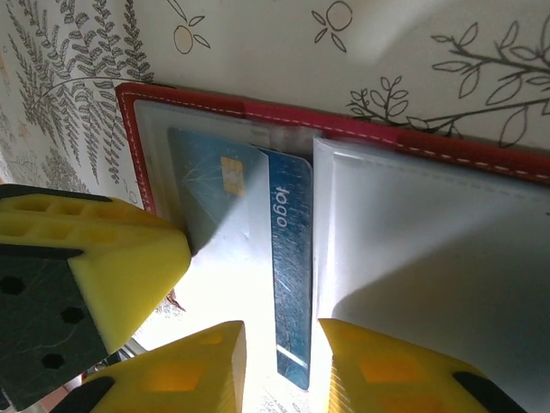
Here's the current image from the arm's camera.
camera depth of the spot at (397, 30) (mm) = 65
distance camera to the blue-and-white credit card at (291, 257) (mm) = 103
larger camera distance the spot at (306, 238) or the spot at (311, 351) = spot at (311, 351)
distance from camera to the spot at (86, 254) (mm) = 99
nearest to cam (the spot at (190, 375)|the spot at (53, 338)) = spot at (190, 375)
